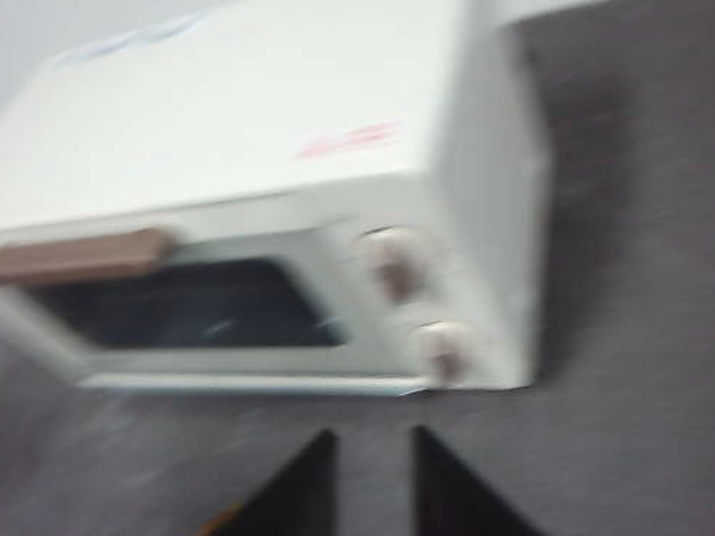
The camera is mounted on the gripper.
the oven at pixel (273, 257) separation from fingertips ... 8.8 in
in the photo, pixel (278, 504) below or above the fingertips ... below
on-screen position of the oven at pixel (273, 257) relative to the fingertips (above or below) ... above
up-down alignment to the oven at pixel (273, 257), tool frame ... down 1.3 in
